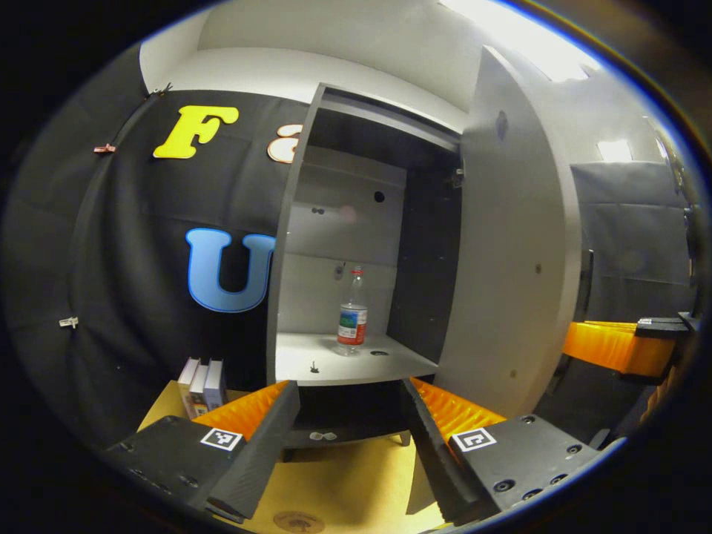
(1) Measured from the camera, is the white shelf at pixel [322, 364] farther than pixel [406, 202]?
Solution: nope
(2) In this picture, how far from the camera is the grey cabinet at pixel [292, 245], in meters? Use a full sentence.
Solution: From where the picture was taken, the grey cabinet at pixel [292, 245] is about 0.619 meters away.
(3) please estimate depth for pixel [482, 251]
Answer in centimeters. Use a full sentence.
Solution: The depth of pixel [482, 251] is 40.7 centimeters.
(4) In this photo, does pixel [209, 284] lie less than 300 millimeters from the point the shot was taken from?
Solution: nope
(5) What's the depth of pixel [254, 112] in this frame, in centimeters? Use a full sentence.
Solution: The distance from the camera to pixel [254, 112] is 73.0 centimeters.
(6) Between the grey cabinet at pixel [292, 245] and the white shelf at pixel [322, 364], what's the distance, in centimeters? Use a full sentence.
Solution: The distance separating the grey cabinet at pixel [292, 245] and the white shelf at pixel [322, 364] is roughly 35.9 centimeters.
